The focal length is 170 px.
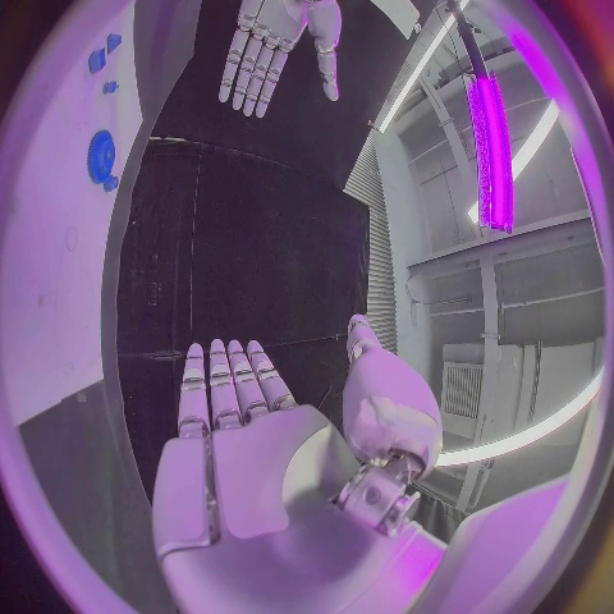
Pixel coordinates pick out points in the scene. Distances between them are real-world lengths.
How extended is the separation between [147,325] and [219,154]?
2.219 feet

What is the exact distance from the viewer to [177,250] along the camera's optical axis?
0.572m

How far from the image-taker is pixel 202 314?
626mm

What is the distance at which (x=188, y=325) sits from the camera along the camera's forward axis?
59.8cm

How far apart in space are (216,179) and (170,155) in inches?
9.91

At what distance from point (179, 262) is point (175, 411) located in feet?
1.577

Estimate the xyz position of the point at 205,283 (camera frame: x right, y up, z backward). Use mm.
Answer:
(-385, 75, -631)

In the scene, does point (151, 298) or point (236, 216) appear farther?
point (236, 216)

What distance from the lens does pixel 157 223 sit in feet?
1.726

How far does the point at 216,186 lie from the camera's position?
0.641 metres

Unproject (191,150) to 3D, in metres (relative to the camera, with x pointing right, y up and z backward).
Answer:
(-0.502, 0.572, -0.570)

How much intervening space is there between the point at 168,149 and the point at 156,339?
26.59 inches

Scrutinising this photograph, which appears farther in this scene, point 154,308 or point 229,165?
point 229,165

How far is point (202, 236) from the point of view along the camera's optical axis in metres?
0.622

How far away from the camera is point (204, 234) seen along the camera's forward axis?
62.4cm

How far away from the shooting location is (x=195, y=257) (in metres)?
0.610
